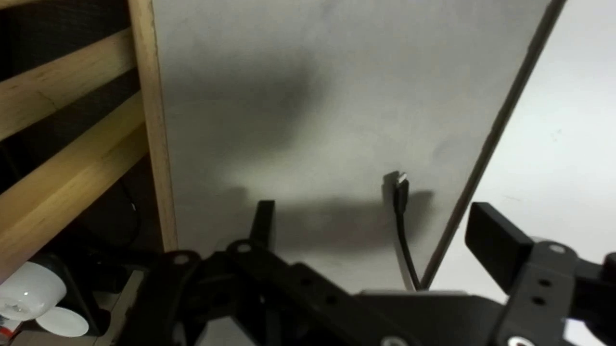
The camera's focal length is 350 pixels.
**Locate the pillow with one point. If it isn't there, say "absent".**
absent

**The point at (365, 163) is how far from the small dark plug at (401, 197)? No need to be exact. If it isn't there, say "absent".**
27 mm

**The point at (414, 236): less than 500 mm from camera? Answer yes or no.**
Yes

